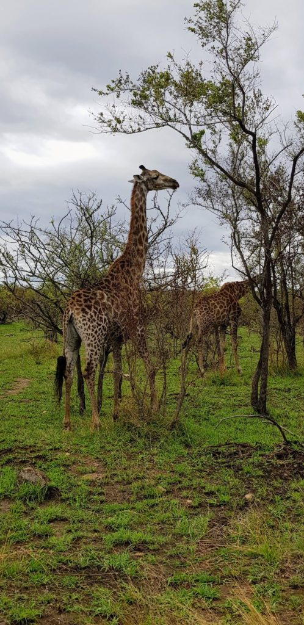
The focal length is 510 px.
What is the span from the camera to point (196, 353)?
15336 mm

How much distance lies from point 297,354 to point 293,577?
14.0 metres

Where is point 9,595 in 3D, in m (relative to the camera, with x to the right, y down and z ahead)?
(-1.05, 2.08, 3.75)

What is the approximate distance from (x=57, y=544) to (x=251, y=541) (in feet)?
5.64

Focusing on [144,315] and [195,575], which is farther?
[144,315]

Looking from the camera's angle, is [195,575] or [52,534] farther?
[52,534]

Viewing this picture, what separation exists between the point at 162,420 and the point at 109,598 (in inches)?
173

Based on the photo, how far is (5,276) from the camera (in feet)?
30.8

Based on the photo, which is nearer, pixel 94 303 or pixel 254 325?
pixel 94 303

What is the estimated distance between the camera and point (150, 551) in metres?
4.45

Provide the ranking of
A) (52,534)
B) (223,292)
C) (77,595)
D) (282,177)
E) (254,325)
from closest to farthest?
(77,595) < (52,534) < (282,177) < (223,292) < (254,325)

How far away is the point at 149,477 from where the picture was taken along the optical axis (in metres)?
6.18

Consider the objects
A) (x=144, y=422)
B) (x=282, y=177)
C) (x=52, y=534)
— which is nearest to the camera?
(x=52, y=534)

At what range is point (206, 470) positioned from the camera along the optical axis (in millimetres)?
6426

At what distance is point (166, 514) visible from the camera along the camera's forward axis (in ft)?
16.8

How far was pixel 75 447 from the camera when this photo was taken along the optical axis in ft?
24.2

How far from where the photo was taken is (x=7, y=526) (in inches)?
189

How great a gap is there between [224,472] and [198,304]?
309 inches

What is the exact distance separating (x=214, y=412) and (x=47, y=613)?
6.12 metres

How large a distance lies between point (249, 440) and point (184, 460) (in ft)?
4.16

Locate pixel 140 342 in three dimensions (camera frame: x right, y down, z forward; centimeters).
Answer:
(-20, 50, 848)

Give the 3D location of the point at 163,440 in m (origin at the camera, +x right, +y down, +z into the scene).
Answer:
(0.17, 1.89, 7.53)

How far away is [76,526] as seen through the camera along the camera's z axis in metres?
4.88
